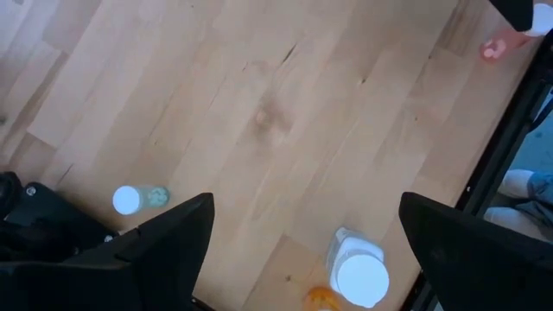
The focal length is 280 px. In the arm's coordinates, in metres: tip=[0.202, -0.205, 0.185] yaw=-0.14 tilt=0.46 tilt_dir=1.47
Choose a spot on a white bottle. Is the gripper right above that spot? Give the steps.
White bottle: pixel (135, 198)
Where the gripper would land: (292, 196)
Gap right in the picture ≈ -0.146 m
Gap up in the picture ≈ 0.001 m
Picture right, in the arm's axes = (cos(yaw), sin(yaw)) = (cos(-0.14), sin(-0.14)) = (0.990, -0.140)
Picture up, in the arm's axes = (-sin(yaw), cos(yaw)) = (0.140, 0.990)
Move = gap right · picture right + gap up · picture up = -0.146 · (0.990, -0.140) + 0.001 · (0.140, 0.990) = (-0.144, 0.021) m
Target = tip + move = (0.202, -0.205) + (-0.144, 0.021) = (0.058, -0.184) m
Length of the move = √((-0.144)² + 0.021²) = 0.146 m
Lined up (within 0.02 m)? 0.146 ≥ 0.02, so no
